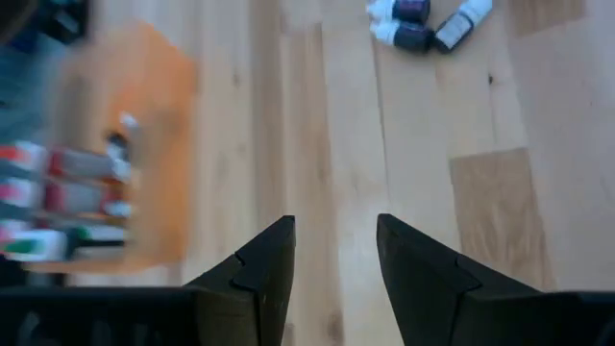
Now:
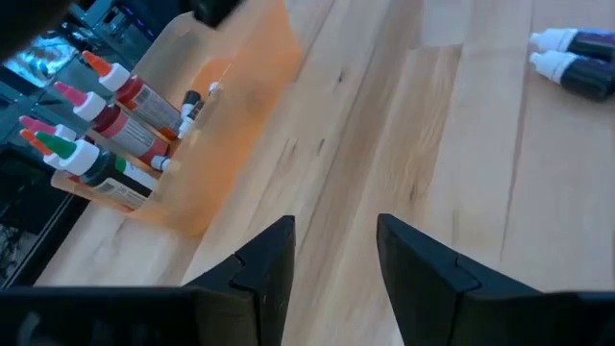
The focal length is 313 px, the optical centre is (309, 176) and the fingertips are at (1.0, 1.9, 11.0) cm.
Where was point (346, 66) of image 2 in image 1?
[236, 69]
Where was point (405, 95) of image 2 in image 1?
[291, 83]
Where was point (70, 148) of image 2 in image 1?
[37, 244]
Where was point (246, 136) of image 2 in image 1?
[179, 161]
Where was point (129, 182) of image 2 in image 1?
[98, 243]
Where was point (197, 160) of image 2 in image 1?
[149, 197]
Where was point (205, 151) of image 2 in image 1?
[152, 186]
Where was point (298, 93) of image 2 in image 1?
[206, 104]
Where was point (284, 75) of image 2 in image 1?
[187, 91]
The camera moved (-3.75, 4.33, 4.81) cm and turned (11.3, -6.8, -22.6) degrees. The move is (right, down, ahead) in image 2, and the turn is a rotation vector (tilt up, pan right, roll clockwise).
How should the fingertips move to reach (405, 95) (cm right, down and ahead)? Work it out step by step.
Match in image 1: (291, 83)
Lens distortion: small
Corrected for the turn = (291, 83) rotated by (-11.3, 6.8, 22.6) degrees = (352, 153)
Disparity in y = 153 - 95 = 58 px
Pixels from centre = 153 - 176 = -23 px
Depth = (focal length * move down - pixels from centre * move ahead) / disparity = (313 * 4.33 - (-23) * 4.81) / 58 = (1355.29 - (-110.63)) / 58 = 1465.92 / 58 = 25.3 cm
Right of the camera = (x - centre x) * depth / focal length = (405 - 309) * 25.3 / 313 = 7.8 cm
Down from the camera = (y - centre y) * depth / focal length = (95 - 176) * 25.3 / 313 = -6.5 cm
Offset = (right, down, depth) - fingertips = (7.8, -6.5, 25.3) - (1.0, 1.9, 11.0) = (6.8, -8.4, 14.3) cm
Is that point where the fingertips would close? no
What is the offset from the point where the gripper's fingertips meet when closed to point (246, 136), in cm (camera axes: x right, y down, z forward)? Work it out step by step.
Match in image 1: (179, 161)
Lens distortion: small
Corrected for the turn = (179, 161) rotated by (-11.3, 6.8, 22.6) degrees = (224, 181)
Disparity in y = 181 - 136 = 45 px
Pixels from centre = 181 - 176 = 5 px
Depth = (focal length * move down - pixels from centre * move ahead) / disparity = (313 * 4.33 - 5 * 4.81) / 45 = (1355.29 - 24.05) / 45 = 1331.24 / 45 = 29.6 cm
Right of the camera = (x - centre x) * depth / focal length = (246 - 309) * 29.6 / 313 = -6.0 cm
Down from the camera = (y - centre y) * depth / focal length = (136 - 176) * 29.6 / 313 = -3.8 cm
Offset = (right, down, depth) - fingertips = (-6.0, -3.8, 29.6) - (1.0, 1.9, 11.0) = (-7.0, -5.7, 18.6) cm
Is that point where the fingertips would close? no
